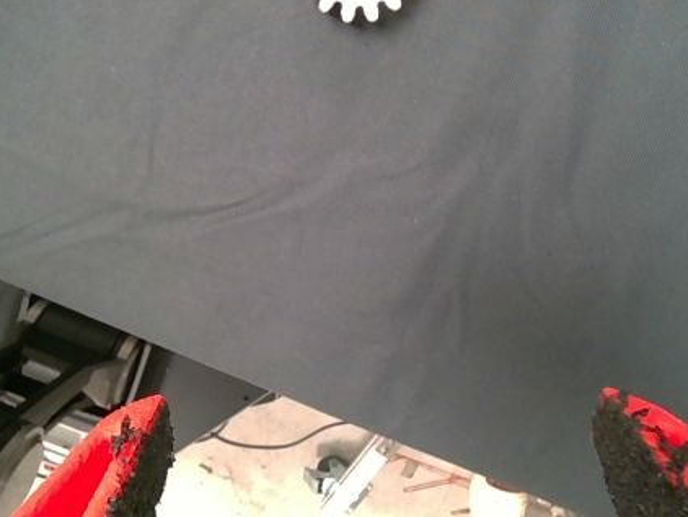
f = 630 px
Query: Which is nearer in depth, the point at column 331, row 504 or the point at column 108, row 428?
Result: point at column 108, row 428
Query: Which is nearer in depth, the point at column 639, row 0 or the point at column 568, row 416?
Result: point at column 639, row 0
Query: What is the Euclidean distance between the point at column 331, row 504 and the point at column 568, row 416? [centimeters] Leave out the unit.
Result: 106.8
